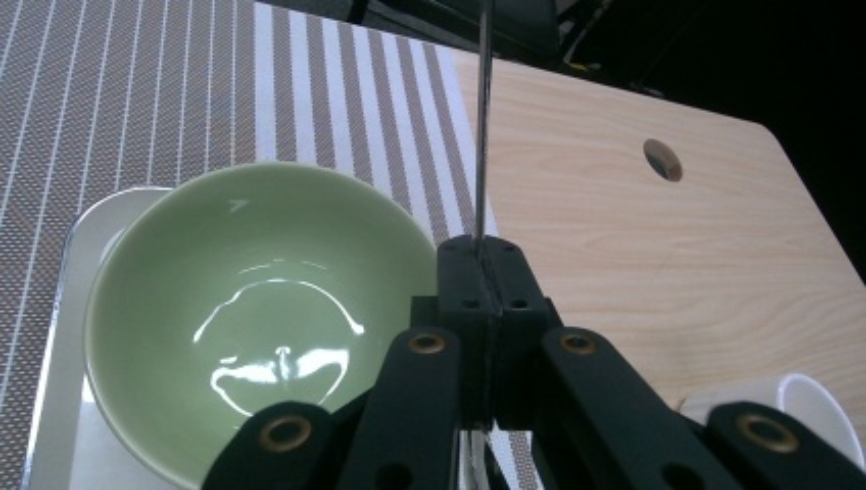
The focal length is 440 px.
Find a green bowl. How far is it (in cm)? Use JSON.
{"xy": [262, 274], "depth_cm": 20.7}
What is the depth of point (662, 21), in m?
1.334
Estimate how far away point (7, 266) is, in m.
0.181
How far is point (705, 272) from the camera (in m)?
0.374
